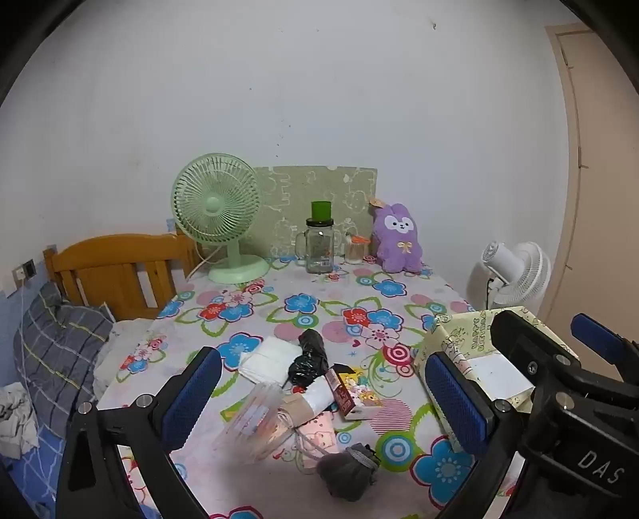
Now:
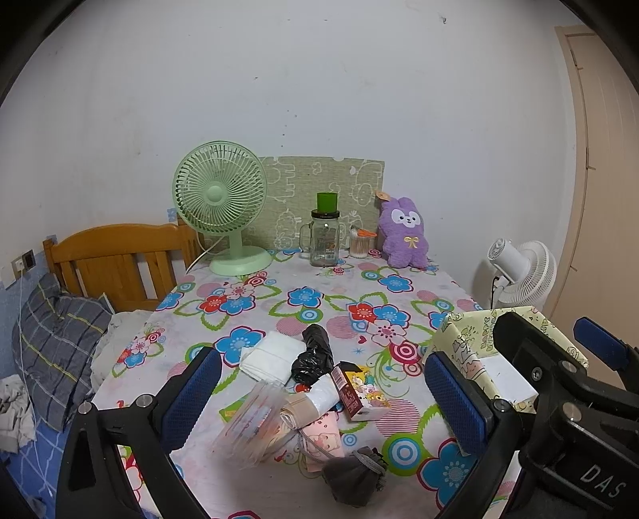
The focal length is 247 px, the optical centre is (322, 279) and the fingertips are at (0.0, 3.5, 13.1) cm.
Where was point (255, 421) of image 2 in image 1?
[253, 420]
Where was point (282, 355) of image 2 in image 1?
[279, 359]
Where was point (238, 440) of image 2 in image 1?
[238, 438]
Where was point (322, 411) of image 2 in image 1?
[318, 410]
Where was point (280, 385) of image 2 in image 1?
[277, 387]
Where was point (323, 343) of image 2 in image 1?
[318, 347]
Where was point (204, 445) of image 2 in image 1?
[206, 444]
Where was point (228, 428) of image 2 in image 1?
[228, 427]
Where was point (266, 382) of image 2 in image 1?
[264, 384]
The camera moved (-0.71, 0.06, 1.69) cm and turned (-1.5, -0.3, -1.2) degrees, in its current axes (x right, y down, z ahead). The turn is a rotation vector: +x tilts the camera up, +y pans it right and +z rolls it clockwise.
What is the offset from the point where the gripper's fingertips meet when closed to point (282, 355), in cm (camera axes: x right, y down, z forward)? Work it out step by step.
Same point in image 1: (279, 359)
Lens distortion: small
Without the rotation = (279, 359) rotated by (1.5, 0.3, 1.2) degrees = (279, 351)
Shift in y = 351 - 355 = -4 px, too small to triangulate
Estimated depth ~ 31.4 cm
Right of the camera ~ -5.2 cm
Down from the camera ~ 10.2 cm
Offset = (right, down, depth) - fingertips = (-5.2, 10.2, 31.4) - (0.0, 3.5, 13.1) = (-5.2, 6.7, 18.3) cm
Between the fingers? no
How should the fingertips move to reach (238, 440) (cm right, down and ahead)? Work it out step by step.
Same point in image 1: (238, 438)
Lens distortion: large, but it mostly cancels out here
Without the rotation = (238, 438) rotated by (1.5, 0.3, 1.2) degrees = (238, 427)
Shift in y = 427 - 440 = -13 px
Pixels from centre = 427 - 279 = 148 px
Depth = (focal length * move down - pixels from centre * move ahead) / shift = (247 * 0.06 - 148 * 1.69) / (-13) = (14.82 - 250.12) / (-13) = -235.3 / (-13) = 18.1 cm
Right of the camera ~ -7.7 cm
Down from the camera ~ 14.8 cm
Offset = (right, down, depth) - fingertips = (-7.7, 14.8, 18.1) - (0.0, 3.5, 13.1) = (-7.7, 11.3, 5.0) cm
Between the fingers? no
